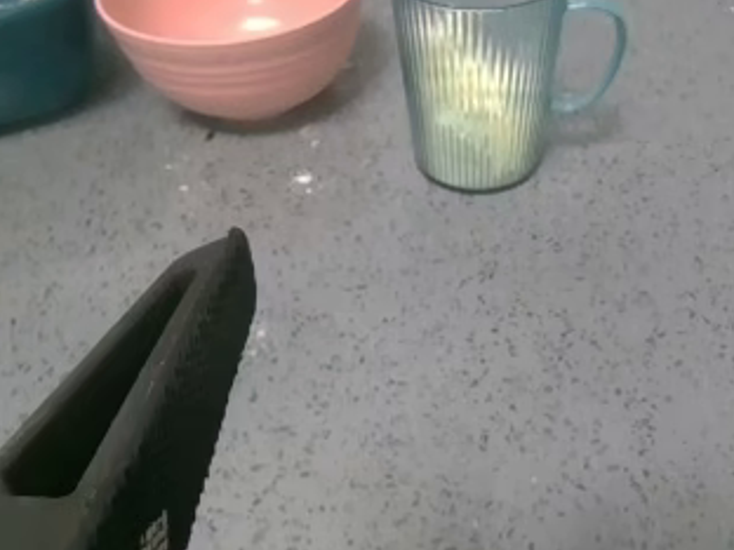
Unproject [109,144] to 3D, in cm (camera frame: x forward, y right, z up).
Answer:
(46.8, -14.7, 7.5)

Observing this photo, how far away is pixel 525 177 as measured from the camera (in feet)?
1.345

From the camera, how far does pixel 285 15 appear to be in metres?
0.516

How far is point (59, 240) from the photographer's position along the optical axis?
412mm

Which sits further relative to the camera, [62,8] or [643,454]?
[62,8]

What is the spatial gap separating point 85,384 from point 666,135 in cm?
41.0

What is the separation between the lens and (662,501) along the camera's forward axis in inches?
10.67

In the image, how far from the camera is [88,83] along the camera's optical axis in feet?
1.606

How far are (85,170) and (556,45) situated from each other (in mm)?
268

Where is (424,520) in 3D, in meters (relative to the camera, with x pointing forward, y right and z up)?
(0.278, 0.022, -0.091)

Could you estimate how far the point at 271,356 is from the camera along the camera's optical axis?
0.342 metres

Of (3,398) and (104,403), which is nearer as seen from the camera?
(104,403)

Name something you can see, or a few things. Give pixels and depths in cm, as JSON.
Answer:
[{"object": "cup", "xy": [483, 57], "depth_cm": 34.9}]

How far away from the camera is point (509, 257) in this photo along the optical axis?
372 millimetres

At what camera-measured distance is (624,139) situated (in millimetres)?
431

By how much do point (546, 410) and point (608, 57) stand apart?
0.288m

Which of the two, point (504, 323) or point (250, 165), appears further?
point (250, 165)

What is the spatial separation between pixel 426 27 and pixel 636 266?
0.149m
